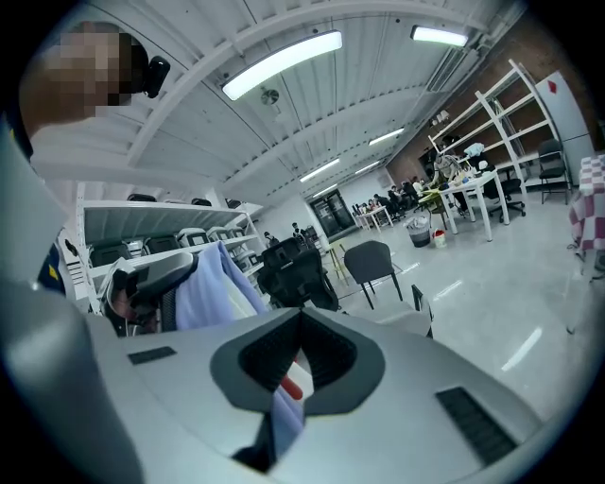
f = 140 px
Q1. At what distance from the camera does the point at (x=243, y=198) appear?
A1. Depth: 145.1 inches.

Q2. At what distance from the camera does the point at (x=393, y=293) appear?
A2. Depth: 60.7 inches.

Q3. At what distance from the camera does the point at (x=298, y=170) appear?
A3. Depth: 162.0 inches.

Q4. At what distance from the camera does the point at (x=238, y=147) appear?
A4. Depth: 84.7 inches.

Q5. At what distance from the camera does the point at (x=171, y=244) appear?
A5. Depth: 39.8 inches.

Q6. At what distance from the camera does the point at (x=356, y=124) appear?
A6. Depth: 112.0 inches.

